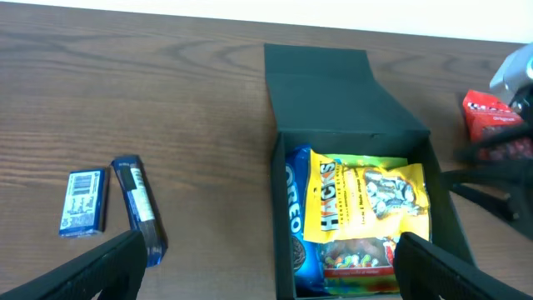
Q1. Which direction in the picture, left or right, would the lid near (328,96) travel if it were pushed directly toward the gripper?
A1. left

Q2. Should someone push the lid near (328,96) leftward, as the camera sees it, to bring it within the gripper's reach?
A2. yes

